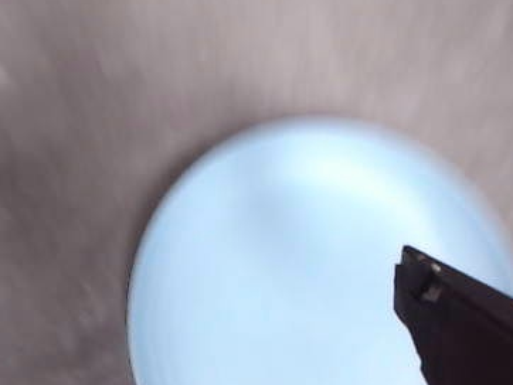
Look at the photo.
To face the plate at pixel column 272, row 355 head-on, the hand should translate 4.6 centimetres to the right and 14.1 centimetres down.
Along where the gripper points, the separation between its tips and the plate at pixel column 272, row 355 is 14.8 centimetres.
